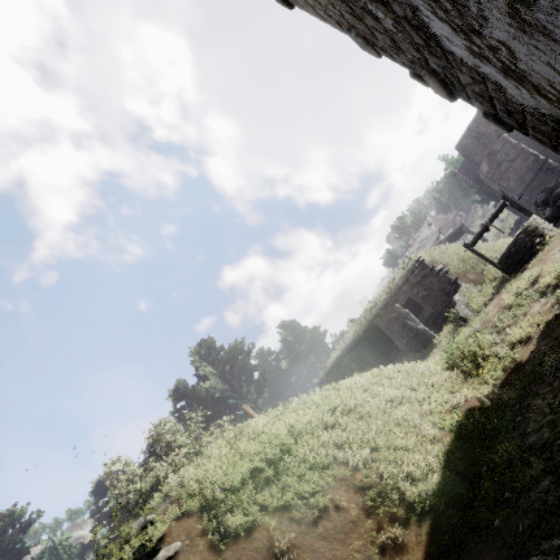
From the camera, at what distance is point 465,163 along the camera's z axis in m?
41.7

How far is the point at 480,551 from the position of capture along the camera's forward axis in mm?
4063

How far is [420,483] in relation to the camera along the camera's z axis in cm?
530

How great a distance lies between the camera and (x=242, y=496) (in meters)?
5.44

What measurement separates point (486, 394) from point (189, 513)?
207 inches

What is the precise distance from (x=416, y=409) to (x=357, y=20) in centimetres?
613

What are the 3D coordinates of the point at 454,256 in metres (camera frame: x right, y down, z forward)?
(7.71, -0.97, 17.76)

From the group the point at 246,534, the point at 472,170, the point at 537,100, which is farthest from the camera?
the point at 472,170

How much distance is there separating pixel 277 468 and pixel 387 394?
9.45 ft

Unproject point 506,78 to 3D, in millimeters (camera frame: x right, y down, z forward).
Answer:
(1907, -1668, 3494)

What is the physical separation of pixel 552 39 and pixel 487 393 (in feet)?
21.3

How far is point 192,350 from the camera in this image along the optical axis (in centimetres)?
3894

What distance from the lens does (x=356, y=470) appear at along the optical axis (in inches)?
231

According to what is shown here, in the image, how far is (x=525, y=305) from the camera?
924 centimetres

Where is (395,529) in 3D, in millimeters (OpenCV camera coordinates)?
(1507, 3278, 4954)

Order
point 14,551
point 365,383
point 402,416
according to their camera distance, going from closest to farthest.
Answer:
point 402,416, point 365,383, point 14,551

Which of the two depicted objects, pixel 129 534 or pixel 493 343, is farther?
pixel 493 343

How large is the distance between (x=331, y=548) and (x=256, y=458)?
172 cm

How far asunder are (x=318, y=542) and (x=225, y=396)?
34.0 m

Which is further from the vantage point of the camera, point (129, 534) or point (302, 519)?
point (302, 519)

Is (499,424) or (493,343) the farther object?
(493,343)

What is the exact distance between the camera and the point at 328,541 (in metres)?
4.93

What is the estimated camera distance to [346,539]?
4936 mm
